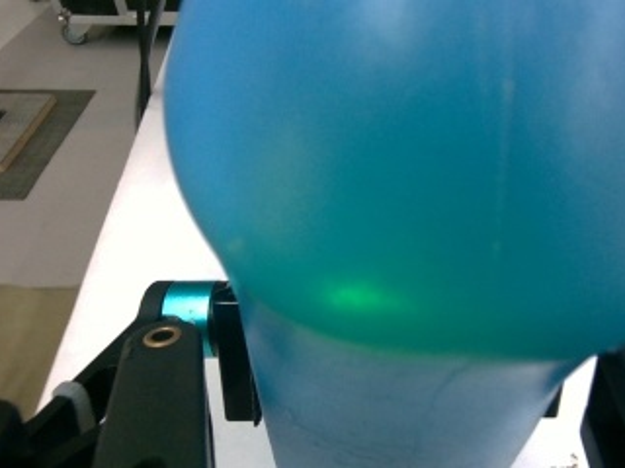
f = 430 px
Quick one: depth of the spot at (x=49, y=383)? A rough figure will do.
Its depth is about 214 mm.

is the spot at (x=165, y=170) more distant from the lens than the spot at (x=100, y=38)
no

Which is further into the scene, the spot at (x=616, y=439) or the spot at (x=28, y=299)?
The farther one is the spot at (x=28, y=299).

